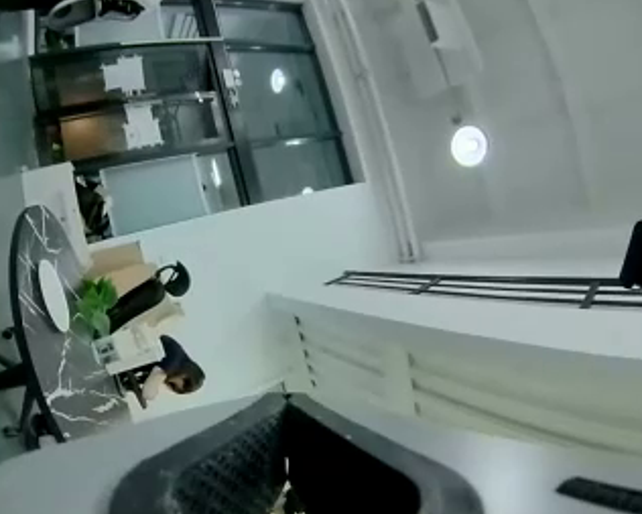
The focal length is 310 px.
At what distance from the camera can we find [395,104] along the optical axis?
5.025m

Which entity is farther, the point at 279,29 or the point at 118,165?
the point at 279,29

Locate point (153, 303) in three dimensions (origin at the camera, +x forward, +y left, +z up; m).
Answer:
(1.394, 0.835, -0.242)

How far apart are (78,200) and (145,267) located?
103.1cm

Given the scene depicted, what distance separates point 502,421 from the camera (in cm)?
191.7

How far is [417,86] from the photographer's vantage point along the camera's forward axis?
4.443 meters

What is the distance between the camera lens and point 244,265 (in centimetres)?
385.8

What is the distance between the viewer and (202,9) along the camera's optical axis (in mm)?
3807

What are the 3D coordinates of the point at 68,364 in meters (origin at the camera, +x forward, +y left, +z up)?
(0.474, 0.495, -0.222)

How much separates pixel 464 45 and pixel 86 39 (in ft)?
17.513

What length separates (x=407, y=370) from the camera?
2504 millimetres

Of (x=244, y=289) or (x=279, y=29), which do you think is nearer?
(x=244, y=289)

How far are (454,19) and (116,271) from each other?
5.567 m

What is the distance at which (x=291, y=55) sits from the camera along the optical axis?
480.9 centimetres

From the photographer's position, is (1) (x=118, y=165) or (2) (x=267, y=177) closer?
(1) (x=118, y=165)

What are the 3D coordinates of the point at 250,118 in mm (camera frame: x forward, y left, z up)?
(4362, 1045, 2130)

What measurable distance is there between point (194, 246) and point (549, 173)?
492.0 cm

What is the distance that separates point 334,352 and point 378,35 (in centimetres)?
538.8

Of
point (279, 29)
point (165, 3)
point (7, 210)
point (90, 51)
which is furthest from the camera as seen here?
point (279, 29)

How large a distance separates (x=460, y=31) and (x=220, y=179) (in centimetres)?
408.6

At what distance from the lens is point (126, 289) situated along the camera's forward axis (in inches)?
114.96

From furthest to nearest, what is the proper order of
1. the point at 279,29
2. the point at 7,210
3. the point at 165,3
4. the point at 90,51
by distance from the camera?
the point at 279,29 > the point at 165,3 > the point at 90,51 > the point at 7,210

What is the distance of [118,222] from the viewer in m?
3.298
